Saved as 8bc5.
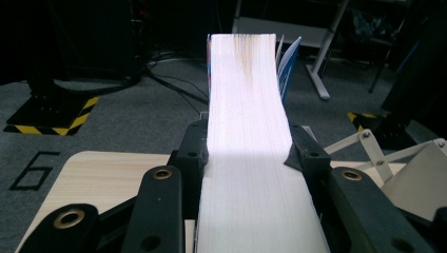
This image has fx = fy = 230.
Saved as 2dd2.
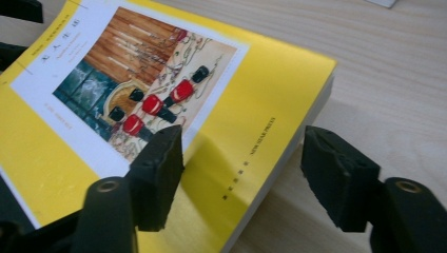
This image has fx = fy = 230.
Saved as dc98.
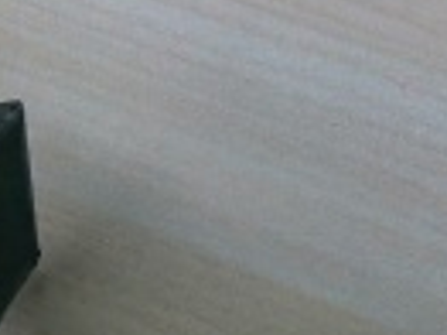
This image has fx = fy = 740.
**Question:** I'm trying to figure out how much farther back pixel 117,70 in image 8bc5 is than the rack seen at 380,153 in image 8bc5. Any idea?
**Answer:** 1.19 m.

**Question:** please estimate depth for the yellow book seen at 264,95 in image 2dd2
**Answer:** 0.09 m.

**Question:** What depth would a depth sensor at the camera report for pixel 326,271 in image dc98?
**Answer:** 0.10 m.

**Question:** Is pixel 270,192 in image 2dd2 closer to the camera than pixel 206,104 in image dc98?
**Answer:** No.

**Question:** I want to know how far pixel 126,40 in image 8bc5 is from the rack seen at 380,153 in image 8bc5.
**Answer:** 1.41 m.

